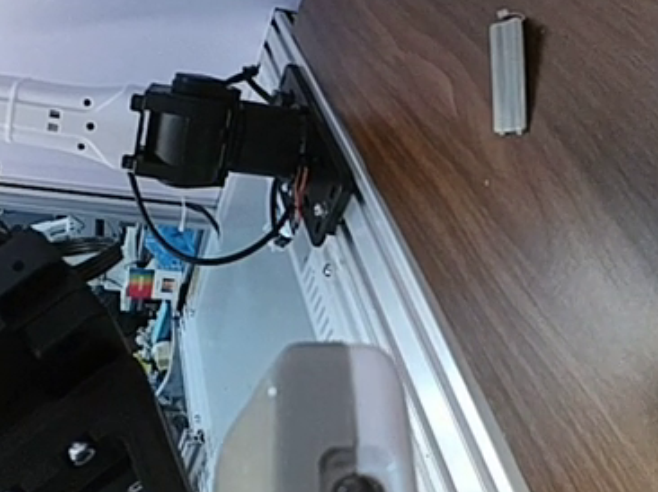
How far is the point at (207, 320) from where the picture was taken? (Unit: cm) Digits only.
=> 83.4
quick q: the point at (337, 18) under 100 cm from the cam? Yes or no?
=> yes
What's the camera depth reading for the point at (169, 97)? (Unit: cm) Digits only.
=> 44.1
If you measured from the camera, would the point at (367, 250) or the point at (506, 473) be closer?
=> point at (506, 473)
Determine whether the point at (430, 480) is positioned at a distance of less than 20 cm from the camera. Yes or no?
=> no
